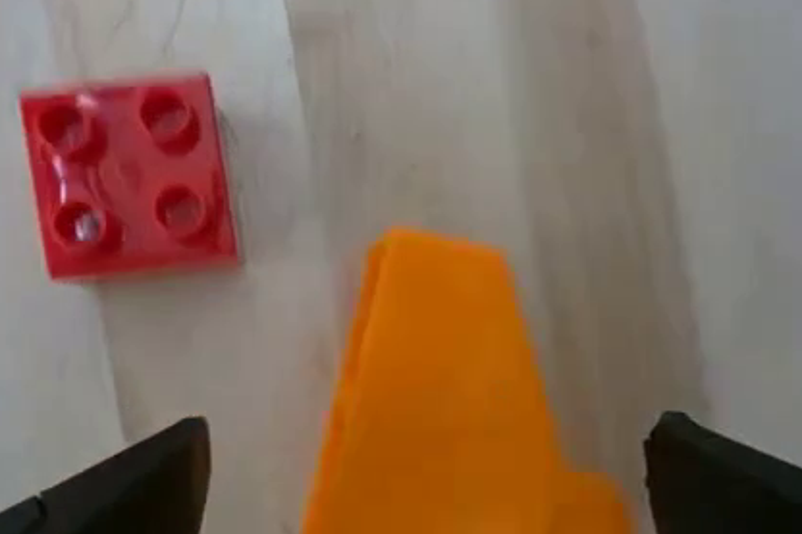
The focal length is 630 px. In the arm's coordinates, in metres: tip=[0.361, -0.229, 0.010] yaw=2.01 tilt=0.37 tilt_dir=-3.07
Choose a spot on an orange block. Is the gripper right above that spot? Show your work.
Orange block: pixel (448, 442)
Where the gripper would land: (423, 440)
Gap right in the picture ~ 0.002 m
Gap up in the picture ~ 0.001 m
Picture right, in the arm's axes = (cos(yaw), sin(yaw)) = (cos(2.01), sin(2.01)) = (-0.425, 0.905)
Picture up, in the arm's axes = (-sin(yaw), cos(yaw)) = (-0.905, -0.425)
Move = gap right * picture right + gap up * picture up = 0.002 * (-0.425, 0.905) + 0.001 * (-0.905, -0.425) = (-0.002, 0.001) m
New position = tip + move = (0.361, -0.229) + (-0.002, 0.001) = (0.359, -0.228) m
Length of the move = sqrt((-0.002)**2 + 0.001**2) = 0.002 m
Lined up (within 0.02 m)? 0.002 < 0.02, so yes
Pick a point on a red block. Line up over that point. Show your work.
Red block: pixel (130, 178)
Where the gripper would land: (423, 440)
Gap right in the picture ~ -0.050 m
Gap up in the picture ~ 0.044 m
Picture right, in the arm's axes = (cos(yaw), sin(yaw)) = (cos(2.01), sin(2.01)) = (-0.425, 0.905)
Picture up, in the arm's axes = (-sin(yaw), cos(yaw)) = (-0.905, -0.425)
Move = gap right * picture right + gap up * picture up = -0.050 * (-0.425, 0.905) + 0.044 * (-0.905, -0.425) = (-0.019, -0.064) m
New position = tip + move = (0.361, -0.229) + (-0.019, -0.064) = (0.342, -0.293) m
Length of the move = sqrt((-0.019)**2 + (-0.064)**2) = 0.067 m
Lined up before the move (within 0.02 m)? 0.067 >= 0.02, so no
